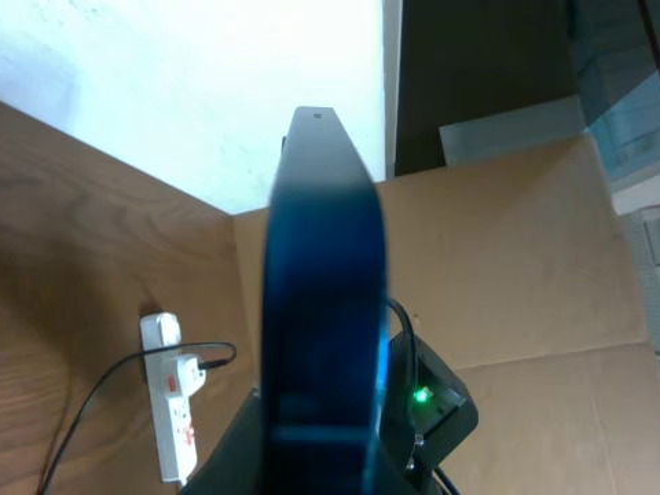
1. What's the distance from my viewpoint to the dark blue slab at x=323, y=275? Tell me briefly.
Somewhere near 54 millimetres.
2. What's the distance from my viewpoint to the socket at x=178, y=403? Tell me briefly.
Somewhere near 557 millimetres.
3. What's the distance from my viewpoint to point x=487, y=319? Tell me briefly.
Somewhere near 889 millimetres.
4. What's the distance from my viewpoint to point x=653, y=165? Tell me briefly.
Somewhere near 2393 millimetres.
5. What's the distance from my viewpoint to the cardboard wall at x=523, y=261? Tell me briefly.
Somewhere near 888 millimetres.
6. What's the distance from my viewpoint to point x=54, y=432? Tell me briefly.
Somewhere near 381 millimetres.
